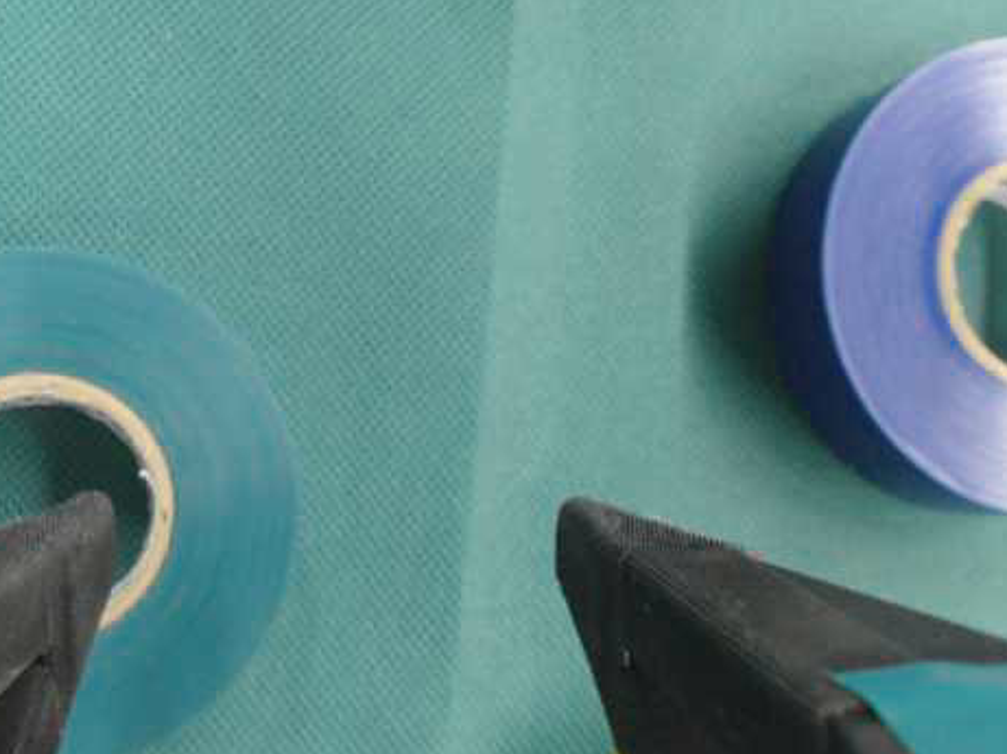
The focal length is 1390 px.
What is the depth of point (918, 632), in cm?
11.0
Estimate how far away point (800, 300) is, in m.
0.22
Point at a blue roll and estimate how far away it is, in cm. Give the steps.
Location: (892, 372)
Endpoints: (895, 88), (895, 488)
Size in pixels = 488 - 88 = 400 px
True size: about 6.3 cm
Distance from the camera = focal length * true size / size in pixels = 1390 * 6.3 / 400 = 21.9 cm
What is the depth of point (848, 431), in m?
0.22
